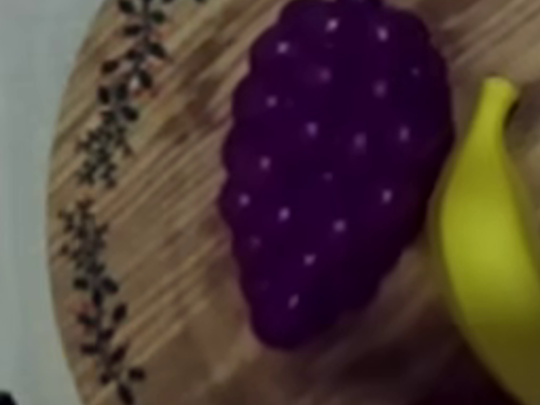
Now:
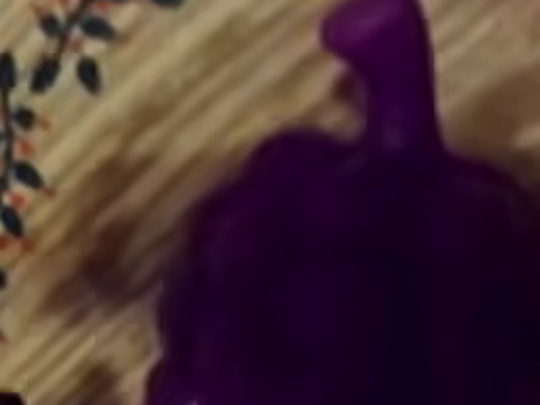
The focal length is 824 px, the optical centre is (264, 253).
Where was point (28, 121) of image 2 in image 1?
[160, 19]
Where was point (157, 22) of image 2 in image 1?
out of view
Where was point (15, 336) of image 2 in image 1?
[140, 151]
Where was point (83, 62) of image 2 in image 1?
out of view
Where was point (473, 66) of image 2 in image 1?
out of view
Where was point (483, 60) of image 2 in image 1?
out of view
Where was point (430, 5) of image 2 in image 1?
out of view
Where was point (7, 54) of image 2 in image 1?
out of view
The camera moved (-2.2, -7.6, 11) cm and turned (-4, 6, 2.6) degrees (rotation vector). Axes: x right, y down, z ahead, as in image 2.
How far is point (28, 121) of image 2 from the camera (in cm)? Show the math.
Same point in image 1: (160, 19)
Lens distortion: too large to triangulate
Depth by eye ~ 17.6 cm
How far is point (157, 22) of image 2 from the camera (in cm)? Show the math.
Same point in image 1: out of view, so can't triangulate
Depth by eye ~ 16.7 cm
